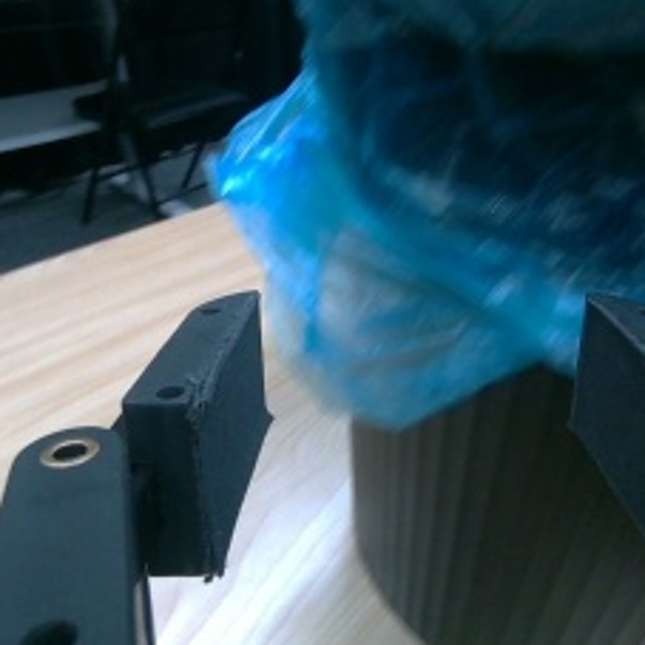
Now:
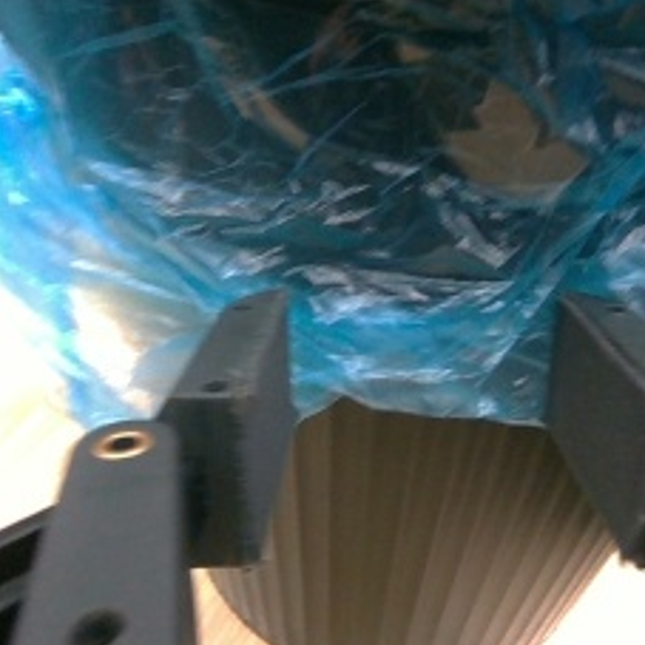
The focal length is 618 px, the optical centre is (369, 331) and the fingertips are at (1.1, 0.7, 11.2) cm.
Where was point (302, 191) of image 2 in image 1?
[541, 197]
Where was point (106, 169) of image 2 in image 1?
[398, 177]
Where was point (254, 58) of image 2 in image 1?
[522, 106]
